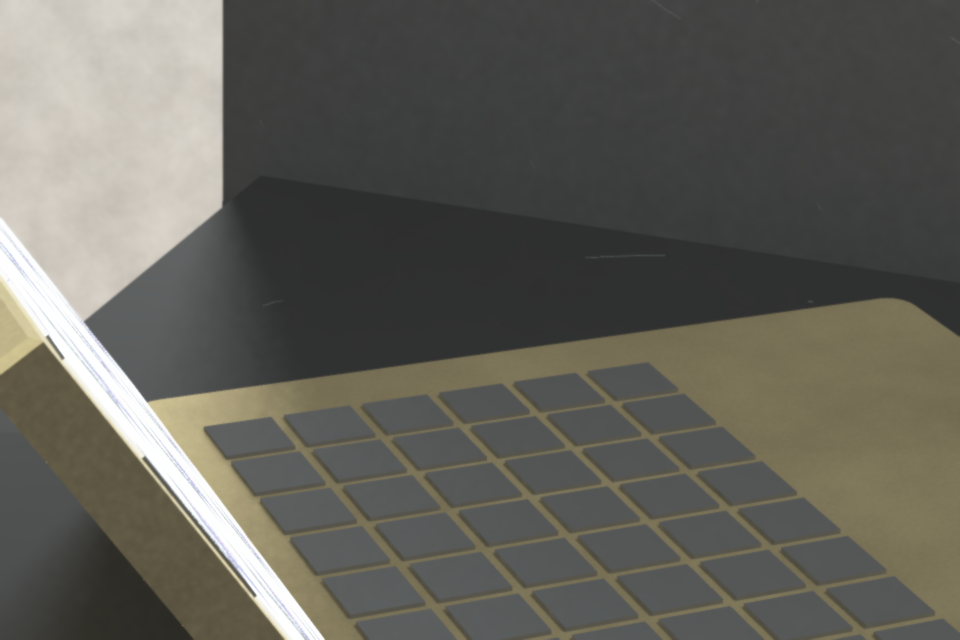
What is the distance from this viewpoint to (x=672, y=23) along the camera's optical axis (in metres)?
0.779

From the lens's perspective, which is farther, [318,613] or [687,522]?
[687,522]

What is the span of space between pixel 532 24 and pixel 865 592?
253 mm

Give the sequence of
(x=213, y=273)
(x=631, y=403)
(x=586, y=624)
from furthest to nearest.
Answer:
(x=213, y=273)
(x=631, y=403)
(x=586, y=624)

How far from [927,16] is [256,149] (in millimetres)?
199

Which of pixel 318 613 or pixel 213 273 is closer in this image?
pixel 318 613

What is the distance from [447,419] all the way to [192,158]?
202.7 centimetres

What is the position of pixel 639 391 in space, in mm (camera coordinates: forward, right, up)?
(676, 37, -17)

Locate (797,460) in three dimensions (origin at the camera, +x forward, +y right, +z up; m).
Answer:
(0.647, 0.071, -0.031)

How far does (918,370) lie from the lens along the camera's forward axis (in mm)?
695

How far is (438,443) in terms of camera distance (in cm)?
64.6

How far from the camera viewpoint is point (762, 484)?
0.633 m

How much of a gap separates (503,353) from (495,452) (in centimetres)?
5.6

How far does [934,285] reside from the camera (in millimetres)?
777

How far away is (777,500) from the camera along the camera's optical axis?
0.628 m

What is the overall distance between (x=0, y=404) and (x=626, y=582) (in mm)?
294

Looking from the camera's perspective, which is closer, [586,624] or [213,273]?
[586,624]

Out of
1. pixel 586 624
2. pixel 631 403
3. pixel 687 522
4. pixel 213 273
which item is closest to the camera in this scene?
pixel 586 624

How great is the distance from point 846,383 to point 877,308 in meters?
0.049

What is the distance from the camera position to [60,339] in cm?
35.7

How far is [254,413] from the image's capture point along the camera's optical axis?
0.659m

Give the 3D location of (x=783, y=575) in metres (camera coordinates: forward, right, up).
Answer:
(0.594, 0.062, -0.052)

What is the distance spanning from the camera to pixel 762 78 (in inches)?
30.58
